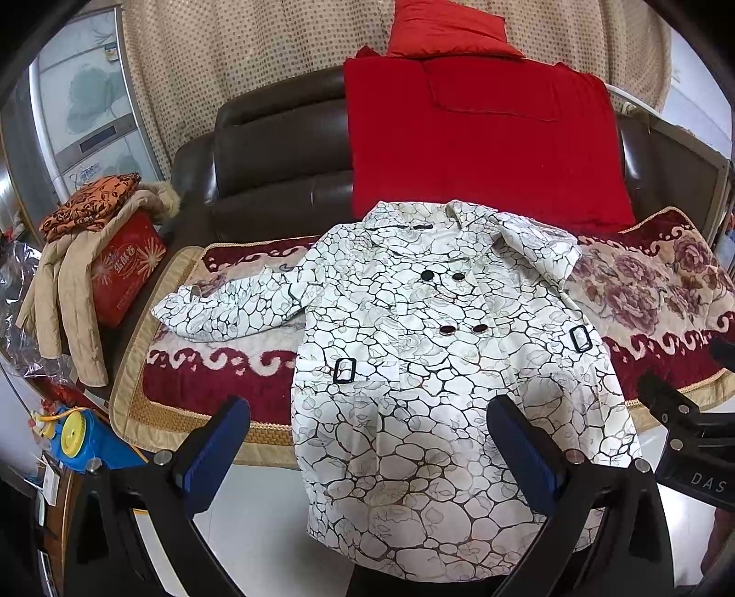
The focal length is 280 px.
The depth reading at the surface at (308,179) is 70.5 cm.
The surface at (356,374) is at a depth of 36.1 cm.
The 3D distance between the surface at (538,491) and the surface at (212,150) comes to 111.6 cm.
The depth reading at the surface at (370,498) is 24.5 cm.
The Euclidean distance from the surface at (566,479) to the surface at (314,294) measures 43.4 cm.
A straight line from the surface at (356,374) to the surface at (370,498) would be 16.2 cm long.
